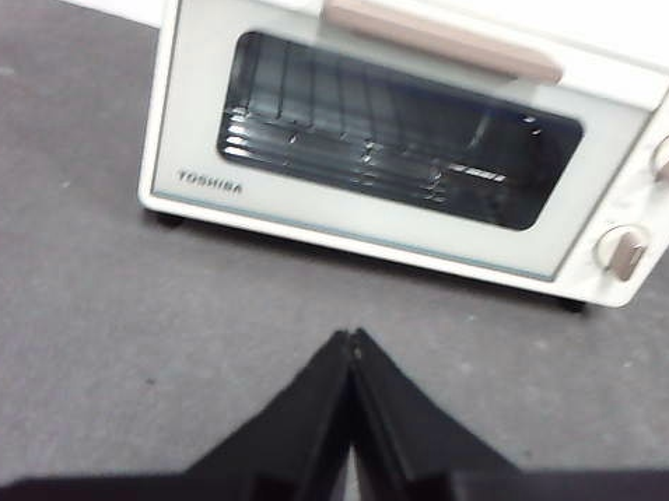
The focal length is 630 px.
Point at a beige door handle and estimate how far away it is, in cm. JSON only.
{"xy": [361, 17], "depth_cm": 33.1}
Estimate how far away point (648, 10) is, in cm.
76.2
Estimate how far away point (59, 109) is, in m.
0.54
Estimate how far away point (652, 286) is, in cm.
58.1
